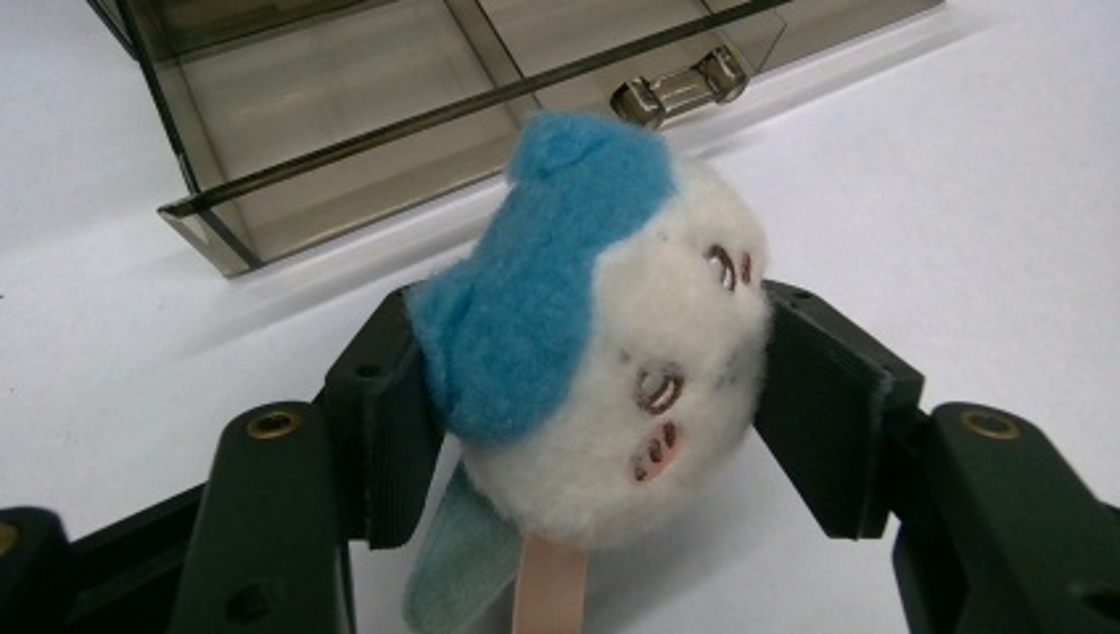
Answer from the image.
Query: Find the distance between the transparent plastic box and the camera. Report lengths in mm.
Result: 145
